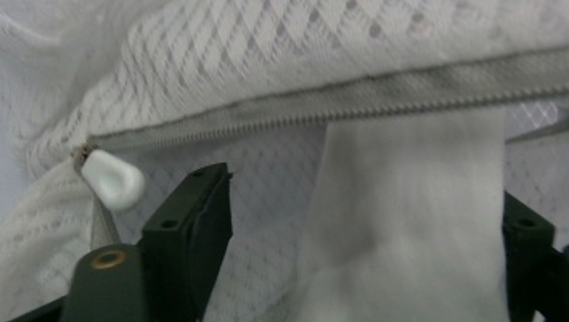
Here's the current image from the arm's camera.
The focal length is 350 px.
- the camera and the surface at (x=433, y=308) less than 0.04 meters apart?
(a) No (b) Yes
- (a)
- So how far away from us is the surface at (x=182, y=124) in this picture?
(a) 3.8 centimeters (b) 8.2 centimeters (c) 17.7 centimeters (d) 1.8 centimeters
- (b)
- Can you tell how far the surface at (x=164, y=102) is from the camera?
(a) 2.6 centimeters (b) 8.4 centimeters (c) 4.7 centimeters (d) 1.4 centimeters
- (b)
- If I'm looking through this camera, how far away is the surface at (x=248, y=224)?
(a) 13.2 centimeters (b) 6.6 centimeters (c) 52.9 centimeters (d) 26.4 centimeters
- (a)
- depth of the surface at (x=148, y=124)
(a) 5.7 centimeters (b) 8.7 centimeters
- (b)
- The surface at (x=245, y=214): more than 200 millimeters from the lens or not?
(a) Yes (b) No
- (b)
